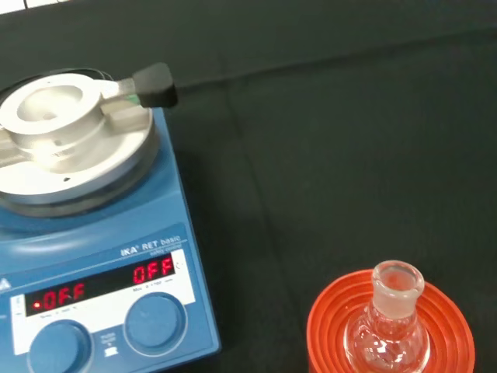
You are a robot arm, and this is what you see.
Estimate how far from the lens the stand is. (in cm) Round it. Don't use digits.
twenty-nine centimetres
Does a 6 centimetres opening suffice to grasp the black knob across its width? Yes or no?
yes
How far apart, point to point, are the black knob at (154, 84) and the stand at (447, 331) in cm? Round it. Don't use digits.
twenty-seven centimetres
